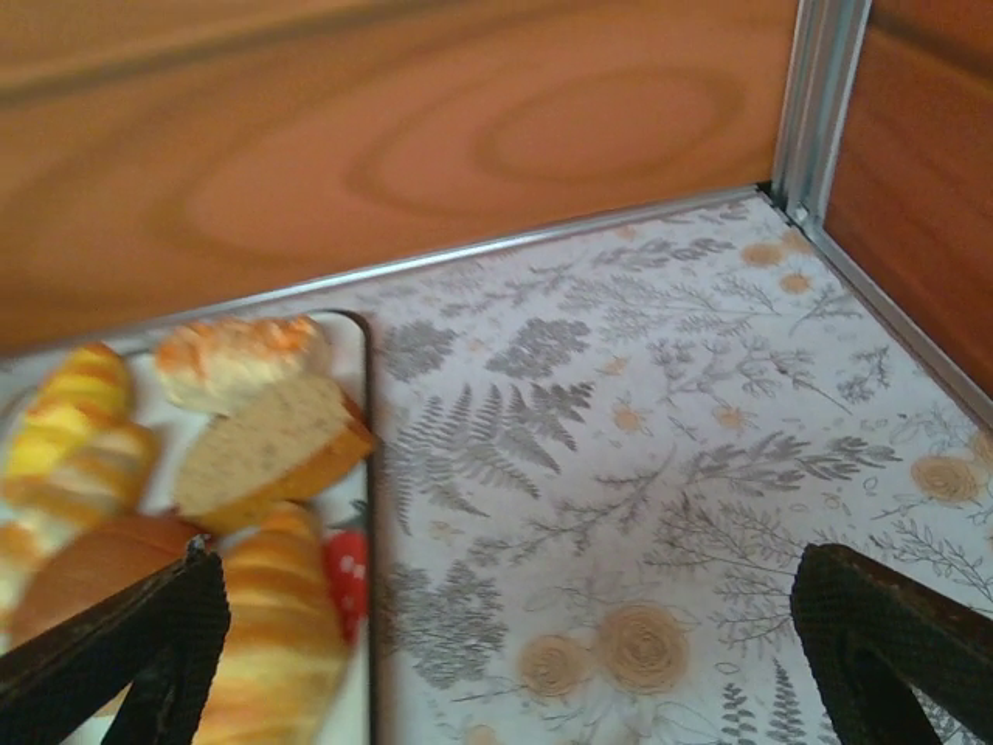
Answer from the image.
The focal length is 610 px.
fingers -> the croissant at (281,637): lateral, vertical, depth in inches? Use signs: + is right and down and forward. [-3.6, +5.2, +3.9]
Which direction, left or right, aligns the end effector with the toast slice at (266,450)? left
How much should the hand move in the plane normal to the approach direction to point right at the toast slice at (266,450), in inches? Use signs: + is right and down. [-5.3, +4.6]
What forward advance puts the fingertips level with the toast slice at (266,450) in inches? 8.4
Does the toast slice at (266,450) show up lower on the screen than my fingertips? no
